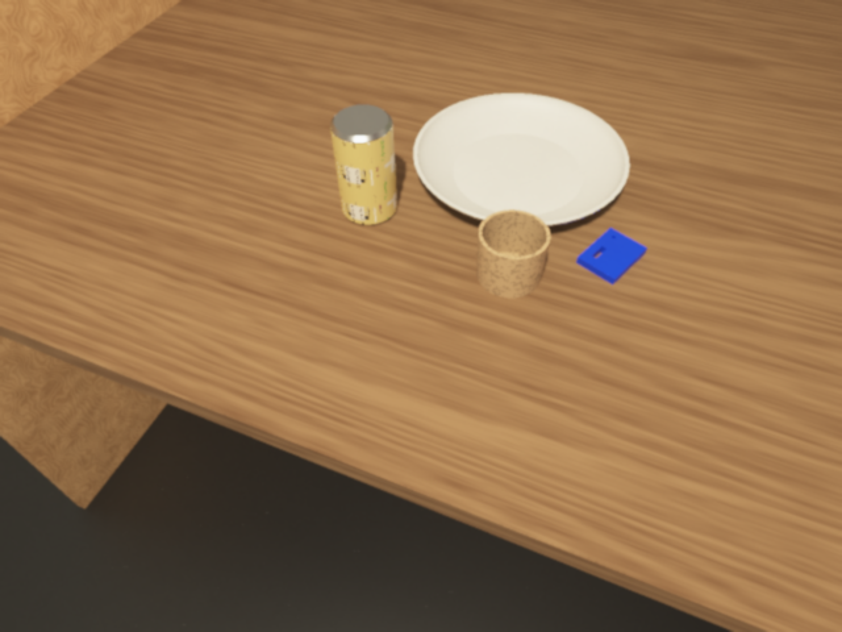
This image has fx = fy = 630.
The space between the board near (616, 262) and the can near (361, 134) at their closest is 22 cm.
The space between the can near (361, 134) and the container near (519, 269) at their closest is 12 cm.
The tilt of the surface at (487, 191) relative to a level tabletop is 0 deg.
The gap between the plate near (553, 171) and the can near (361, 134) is 3 cm.
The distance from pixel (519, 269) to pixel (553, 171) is 22 cm.
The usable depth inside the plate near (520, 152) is 3 cm.
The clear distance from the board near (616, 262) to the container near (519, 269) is 4 cm.
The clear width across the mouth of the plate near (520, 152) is 25 cm.
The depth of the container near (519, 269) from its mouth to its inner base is 6 cm.
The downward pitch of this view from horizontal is 51 deg.
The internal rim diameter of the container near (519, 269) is 7 cm.
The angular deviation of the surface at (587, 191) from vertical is 66 deg.
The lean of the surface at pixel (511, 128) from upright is 69 deg.
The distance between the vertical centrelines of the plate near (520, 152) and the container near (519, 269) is 17 cm.
